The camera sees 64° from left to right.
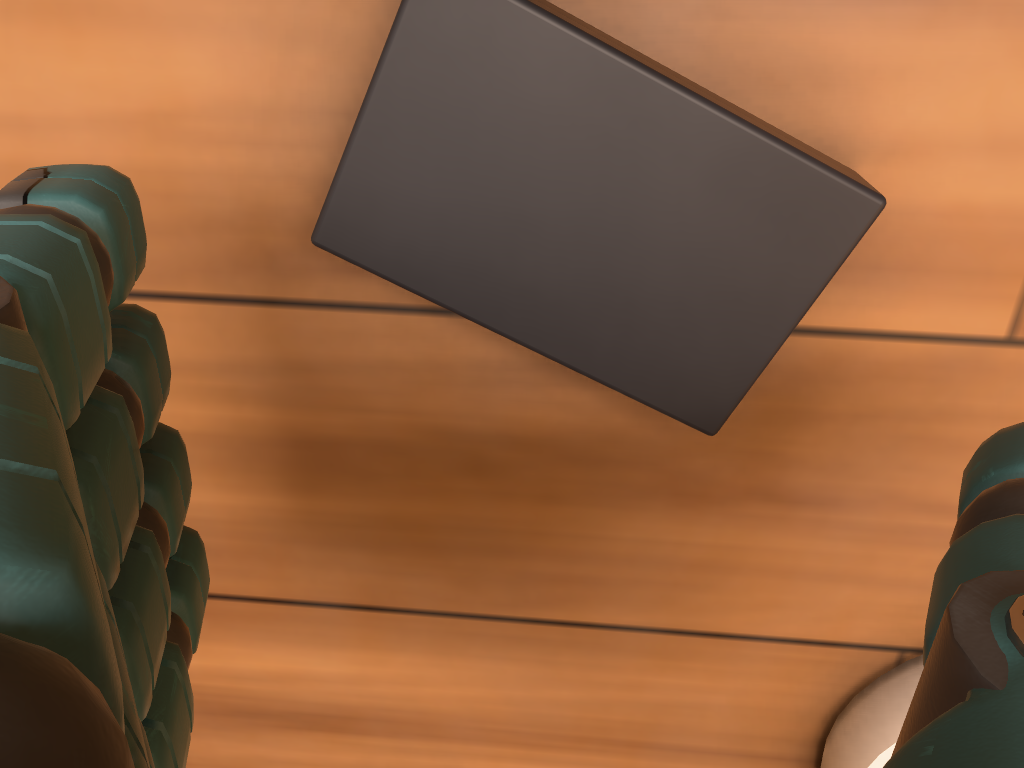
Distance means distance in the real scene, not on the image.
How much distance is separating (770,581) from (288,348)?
6.99 inches

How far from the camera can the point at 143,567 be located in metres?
0.14

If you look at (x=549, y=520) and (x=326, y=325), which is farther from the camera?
(x=549, y=520)

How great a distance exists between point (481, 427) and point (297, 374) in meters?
0.06

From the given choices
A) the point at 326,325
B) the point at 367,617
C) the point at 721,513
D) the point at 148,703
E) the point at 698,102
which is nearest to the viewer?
the point at 148,703

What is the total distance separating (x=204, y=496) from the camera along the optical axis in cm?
28.4

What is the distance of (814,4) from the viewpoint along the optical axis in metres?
0.20

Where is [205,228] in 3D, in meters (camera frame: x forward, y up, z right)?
(0.237, 0.045, -0.088)

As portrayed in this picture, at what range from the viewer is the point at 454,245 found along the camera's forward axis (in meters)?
0.20

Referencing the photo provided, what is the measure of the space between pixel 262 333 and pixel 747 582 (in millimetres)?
180

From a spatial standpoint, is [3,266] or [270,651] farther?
[270,651]

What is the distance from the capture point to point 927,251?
22.3 cm

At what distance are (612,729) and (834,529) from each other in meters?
0.12

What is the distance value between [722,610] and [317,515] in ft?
0.47

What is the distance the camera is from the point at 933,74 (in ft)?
0.66

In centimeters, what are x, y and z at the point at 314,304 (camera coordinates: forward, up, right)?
(24.6, 2.4, -5.9)

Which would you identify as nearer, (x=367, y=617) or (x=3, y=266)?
(x=3, y=266)

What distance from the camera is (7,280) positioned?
10.2 centimetres

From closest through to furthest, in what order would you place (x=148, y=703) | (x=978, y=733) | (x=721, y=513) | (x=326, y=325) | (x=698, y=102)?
(x=978, y=733), (x=148, y=703), (x=698, y=102), (x=326, y=325), (x=721, y=513)

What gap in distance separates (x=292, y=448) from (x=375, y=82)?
12.9cm

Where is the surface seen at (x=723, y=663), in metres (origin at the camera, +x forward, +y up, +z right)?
(0.301, -0.102, 0.077)

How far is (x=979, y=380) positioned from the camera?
24.0 centimetres

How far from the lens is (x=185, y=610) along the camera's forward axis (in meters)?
0.18
